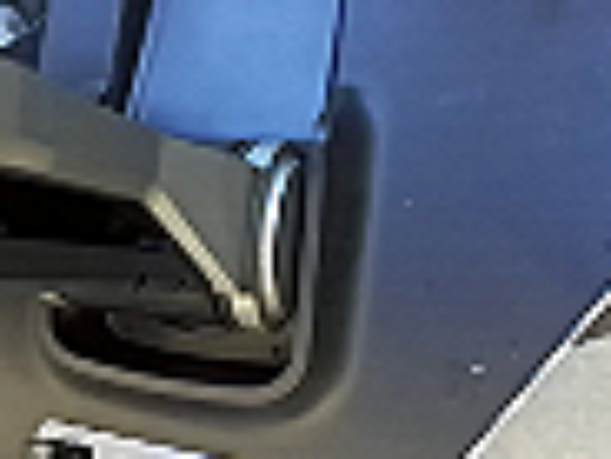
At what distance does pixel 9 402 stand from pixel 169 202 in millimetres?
327

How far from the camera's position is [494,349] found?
0.366 m

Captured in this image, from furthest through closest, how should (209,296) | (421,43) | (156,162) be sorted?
(421,43)
(209,296)
(156,162)

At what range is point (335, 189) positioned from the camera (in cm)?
41.7

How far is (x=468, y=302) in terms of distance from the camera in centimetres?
38.4

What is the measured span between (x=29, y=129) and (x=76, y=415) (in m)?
0.346

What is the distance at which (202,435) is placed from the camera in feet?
1.367

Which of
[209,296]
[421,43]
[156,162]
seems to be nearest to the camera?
[156,162]

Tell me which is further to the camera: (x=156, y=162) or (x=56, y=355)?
(x=56, y=355)

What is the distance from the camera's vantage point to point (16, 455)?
483mm

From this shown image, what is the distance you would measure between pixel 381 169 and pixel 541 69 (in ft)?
0.390

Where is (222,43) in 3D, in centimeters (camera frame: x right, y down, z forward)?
(-6.6, -14.7, 47.7)

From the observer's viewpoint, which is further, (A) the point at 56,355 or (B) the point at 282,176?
(A) the point at 56,355

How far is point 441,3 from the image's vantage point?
1.400 feet

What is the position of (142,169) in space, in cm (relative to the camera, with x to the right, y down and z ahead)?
(-6.8, -2.5, 24.9)

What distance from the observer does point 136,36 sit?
19.84 inches

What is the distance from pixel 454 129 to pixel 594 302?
139 mm

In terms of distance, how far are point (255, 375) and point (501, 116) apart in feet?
0.775

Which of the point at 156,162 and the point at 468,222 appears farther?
the point at 468,222

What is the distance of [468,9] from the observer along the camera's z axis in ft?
1.382

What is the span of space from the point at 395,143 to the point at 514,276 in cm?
11.7

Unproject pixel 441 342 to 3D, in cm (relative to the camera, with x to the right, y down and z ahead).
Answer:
(8.4, 7.1, 37.9)

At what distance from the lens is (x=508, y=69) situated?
409 mm
